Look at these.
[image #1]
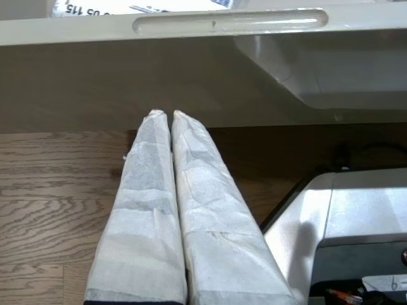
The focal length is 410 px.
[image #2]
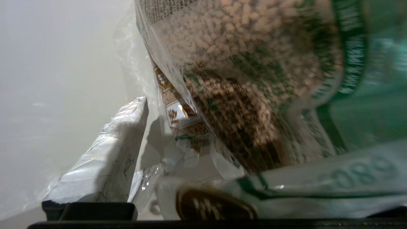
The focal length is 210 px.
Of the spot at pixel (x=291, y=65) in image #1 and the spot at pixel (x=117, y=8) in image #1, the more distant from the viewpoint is the spot at pixel (x=117, y=8) in image #1.
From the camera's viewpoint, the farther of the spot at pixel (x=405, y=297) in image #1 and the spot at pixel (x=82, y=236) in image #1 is the spot at pixel (x=82, y=236) in image #1.
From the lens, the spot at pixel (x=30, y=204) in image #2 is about 39 centimetres away.
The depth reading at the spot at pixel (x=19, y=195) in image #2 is 39 centimetres.
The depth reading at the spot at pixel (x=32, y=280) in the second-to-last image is 79 centimetres.
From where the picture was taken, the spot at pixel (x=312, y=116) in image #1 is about 44 centimetres away.
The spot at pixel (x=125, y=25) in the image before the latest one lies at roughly 26 centimetres from the camera.
